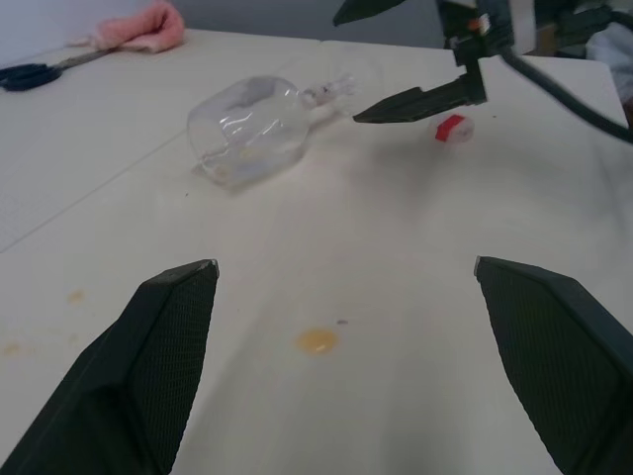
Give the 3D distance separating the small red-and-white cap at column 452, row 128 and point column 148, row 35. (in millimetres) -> around 548 millimetres
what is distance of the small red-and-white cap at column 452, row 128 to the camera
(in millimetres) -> around 331 millimetres
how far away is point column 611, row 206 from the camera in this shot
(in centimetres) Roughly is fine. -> around 27 centimetres
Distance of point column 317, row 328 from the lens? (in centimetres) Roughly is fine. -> around 20 centimetres
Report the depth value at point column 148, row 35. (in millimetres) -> around 626 millimetres
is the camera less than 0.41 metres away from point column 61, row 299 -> yes
